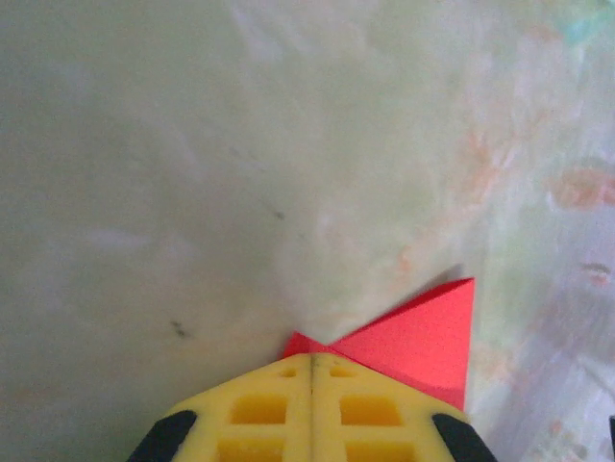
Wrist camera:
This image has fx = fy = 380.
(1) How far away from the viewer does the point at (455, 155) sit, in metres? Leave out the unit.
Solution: 0.120
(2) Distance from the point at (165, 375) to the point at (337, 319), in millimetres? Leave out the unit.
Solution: 45
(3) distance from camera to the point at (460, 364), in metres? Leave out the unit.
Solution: 0.138
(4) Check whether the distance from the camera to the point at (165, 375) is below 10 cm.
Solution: yep
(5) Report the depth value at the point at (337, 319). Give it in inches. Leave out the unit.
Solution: 3.9
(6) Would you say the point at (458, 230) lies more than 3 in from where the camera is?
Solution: yep
